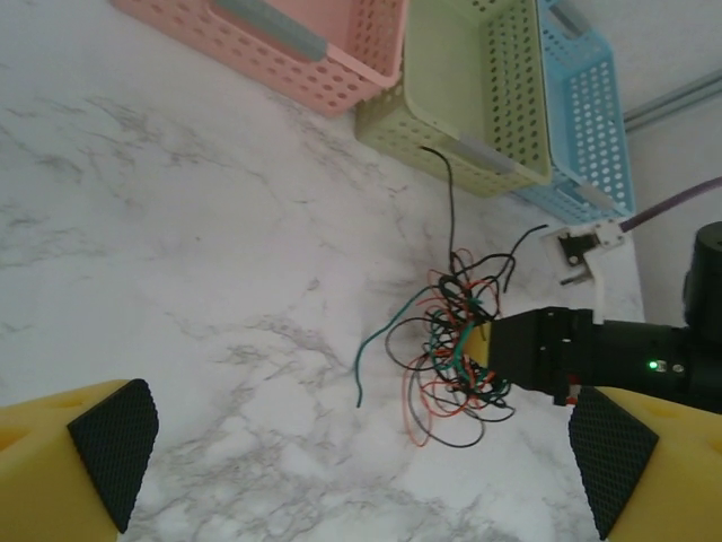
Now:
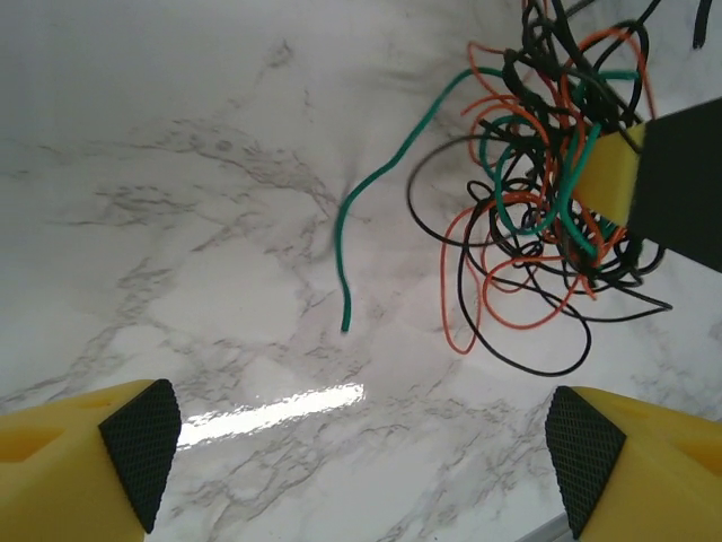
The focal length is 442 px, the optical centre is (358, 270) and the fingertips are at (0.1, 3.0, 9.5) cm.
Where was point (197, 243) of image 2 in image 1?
[267, 375]
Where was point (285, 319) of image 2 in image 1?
[306, 422]
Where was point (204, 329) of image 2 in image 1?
[265, 422]
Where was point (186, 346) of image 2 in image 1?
[256, 430]
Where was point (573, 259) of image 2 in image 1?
[463, 384]
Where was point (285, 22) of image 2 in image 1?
[316, 269]
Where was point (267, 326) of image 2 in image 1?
[297, 425]
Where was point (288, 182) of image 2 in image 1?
[312, 347]
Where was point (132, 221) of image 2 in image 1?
[240, 362]
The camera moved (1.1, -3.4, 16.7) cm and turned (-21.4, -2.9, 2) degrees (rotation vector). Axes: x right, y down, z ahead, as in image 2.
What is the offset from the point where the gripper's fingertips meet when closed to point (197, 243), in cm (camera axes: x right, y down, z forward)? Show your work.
In image 1: (267, 375)
Lens distortion: small
Without the rotation = (267, 375) rotated by (21.4, 2.9, -2) degrees = (293, 210)
Parallax in x = 293 − 197 = 96 px
Pixels from centre = 293 − 358 = -65 px
Depth = (focal length × move right − pixels from centre × move ahead) / parallax = (442 × 1.1 − (-65) × 16.7) / 96 = (486.2 − (-1085.5)) / 96 = 1571.7 / 96 = 16.4 cm
Right of the camera = (x − centre x) × depth / focal length = (197 − 358) × 16.4 / 442 = -6.0 cm
Down from the camera = (y − centre y) × depth / focal length = (243 − 270) × 16.4 / 442 = -1.0 cm
From the fingertips = (right, down, depth) − fingertips = (-6.0, -1.0, 16.4) − (0.1, 3.0, 9.5) = (-6.1, -4.0, 6.9) cm
Would the fingertips close on that exact spot? no
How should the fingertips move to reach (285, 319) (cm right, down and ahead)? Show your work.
In image 1: (306, 422)
Lens distortion: small
Without the rotation = (306, 422) rotated by (21.4, 2.9, -2) degrees = (333, 252)
Parallax in y = 252 − 319 = -67 px
Pixels from centre = 252 − 270 = -18 px
Depth = (focal length × move down − pixels from centre × move ahead) / parallax = (442 × (-3.4) − (-18) × 16.7) / (-67) = (-1502.8 − (-300.6)) / (-67) = -1202.2 / (-67) = 17.9 cm
Right of the camera = (x − centre x) × depth / focal length = (285 − 358) × 17.9 / 442 = -3.0 cm
Down from the camera = (y − centre y) × depth / focal length = (319 − 270) × 17.9 / 442 = 2.0 cm
From the fingertips = (right, down, depth) − fingertips = (-3.0, 2.0, 17.9) − (0.1, 3.0, 9.5) = (-3.1, -1.0, 8.4) cm
Would the fingertips close on that exact spot? no
